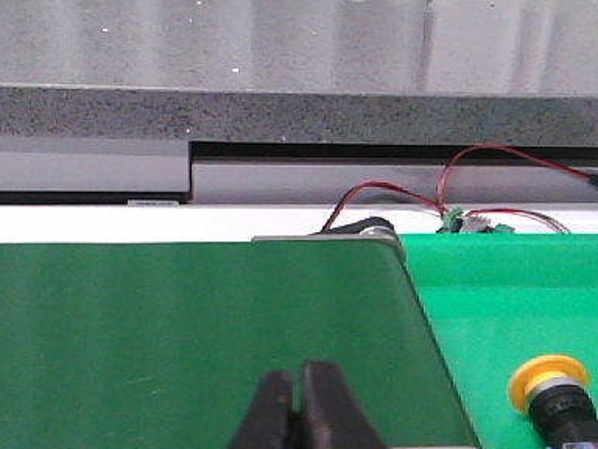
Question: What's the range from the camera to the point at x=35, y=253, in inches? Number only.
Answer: 13.7

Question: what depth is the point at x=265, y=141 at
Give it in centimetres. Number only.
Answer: 50.1

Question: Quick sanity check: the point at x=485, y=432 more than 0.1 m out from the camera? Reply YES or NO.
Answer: YES

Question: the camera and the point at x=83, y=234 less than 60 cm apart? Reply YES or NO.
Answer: YES

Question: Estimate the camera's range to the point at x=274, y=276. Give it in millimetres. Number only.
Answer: 342

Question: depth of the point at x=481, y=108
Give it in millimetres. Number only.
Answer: 496

